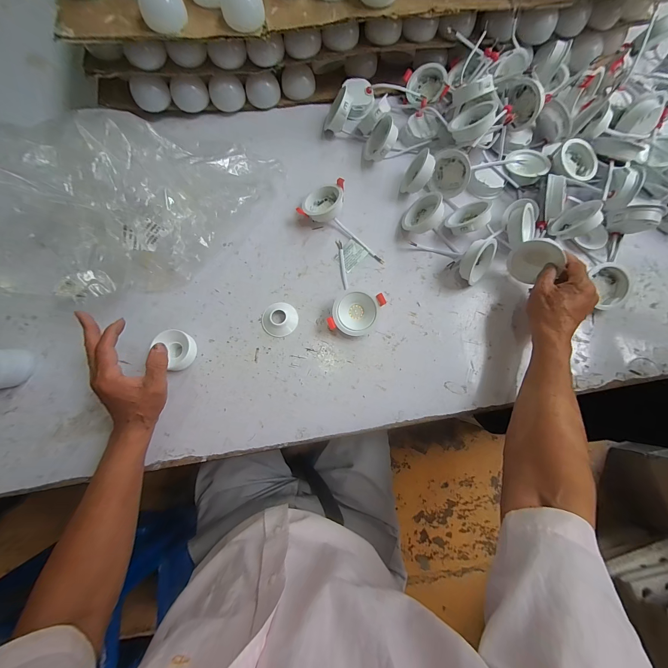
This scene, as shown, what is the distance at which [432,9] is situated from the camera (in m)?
0.472

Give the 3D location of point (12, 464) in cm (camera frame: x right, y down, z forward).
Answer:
(-47.5, 19.2, 41.7)

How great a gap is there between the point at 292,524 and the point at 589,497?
1.131 ft

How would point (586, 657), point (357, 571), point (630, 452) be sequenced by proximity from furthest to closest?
point (630, 452) → point (357, 571) → point (586, 657)

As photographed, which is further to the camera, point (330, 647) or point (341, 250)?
point (341, 250)

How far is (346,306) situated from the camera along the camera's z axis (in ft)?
1.448

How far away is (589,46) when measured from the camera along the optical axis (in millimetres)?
556

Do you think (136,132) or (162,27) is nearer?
(136,132)

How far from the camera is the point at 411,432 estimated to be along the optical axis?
3.663ft

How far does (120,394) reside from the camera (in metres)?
0.325

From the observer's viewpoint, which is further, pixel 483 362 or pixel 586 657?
pixel 483 362

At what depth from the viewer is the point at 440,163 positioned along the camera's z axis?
49.5cm

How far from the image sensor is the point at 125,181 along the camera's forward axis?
375 millimetres

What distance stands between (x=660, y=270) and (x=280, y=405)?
0.667 meters

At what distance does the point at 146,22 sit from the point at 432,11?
1.514 feet

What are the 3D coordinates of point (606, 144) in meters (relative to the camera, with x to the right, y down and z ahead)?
(0.464, -0.323, 0.481)

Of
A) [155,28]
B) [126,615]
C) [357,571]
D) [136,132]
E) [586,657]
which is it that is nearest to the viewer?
[586,657]

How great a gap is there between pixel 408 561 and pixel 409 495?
0.215 metres

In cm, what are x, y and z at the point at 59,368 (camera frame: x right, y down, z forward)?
(-43.5, 5.5, 44.9)

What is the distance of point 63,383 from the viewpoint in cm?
43.7

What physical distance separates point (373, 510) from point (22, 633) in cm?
42.4

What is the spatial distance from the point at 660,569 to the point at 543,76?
121.6cm

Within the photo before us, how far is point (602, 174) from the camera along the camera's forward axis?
48.2 centimetres
